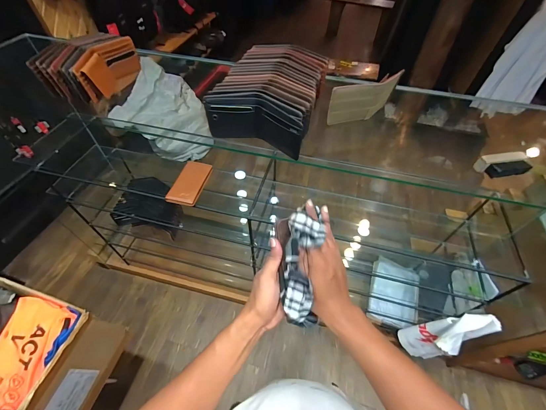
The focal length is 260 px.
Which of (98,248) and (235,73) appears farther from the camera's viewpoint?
(98,248)

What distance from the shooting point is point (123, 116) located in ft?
5.924

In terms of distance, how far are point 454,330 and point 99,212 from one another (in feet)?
5.196

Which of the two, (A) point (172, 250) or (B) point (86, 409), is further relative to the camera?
(A) point (172, 250)

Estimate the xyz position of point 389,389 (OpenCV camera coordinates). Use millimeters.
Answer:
(158, 251, 348)

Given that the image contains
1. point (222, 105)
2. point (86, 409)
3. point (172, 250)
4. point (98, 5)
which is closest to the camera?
point (222, 105)

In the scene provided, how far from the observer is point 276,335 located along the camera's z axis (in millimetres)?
1394

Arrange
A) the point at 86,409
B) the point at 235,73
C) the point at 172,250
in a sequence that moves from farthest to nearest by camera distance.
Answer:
the point at 172,250, the point at 86,409, the point at 235,73

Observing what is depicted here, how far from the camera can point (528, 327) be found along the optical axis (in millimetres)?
1104

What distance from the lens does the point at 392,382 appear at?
13.68 inches

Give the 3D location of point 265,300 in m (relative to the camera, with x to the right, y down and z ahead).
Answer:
(-0.011, 0.137, 0.368)

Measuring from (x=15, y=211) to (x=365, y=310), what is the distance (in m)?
2.011

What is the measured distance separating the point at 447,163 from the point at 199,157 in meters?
1.737

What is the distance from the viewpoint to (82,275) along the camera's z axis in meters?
1.542

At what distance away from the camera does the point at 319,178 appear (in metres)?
2.087

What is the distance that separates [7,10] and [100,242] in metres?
1.201

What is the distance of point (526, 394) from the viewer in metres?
1.230

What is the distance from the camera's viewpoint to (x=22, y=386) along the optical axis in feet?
2.111

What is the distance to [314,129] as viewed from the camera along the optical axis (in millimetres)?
2212

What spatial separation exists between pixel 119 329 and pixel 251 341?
746 millimetres

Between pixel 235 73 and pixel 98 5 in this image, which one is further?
pixel 98 5

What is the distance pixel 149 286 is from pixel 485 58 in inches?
119.36

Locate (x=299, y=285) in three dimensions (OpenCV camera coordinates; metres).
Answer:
(0.039, 0.120, 0.382)
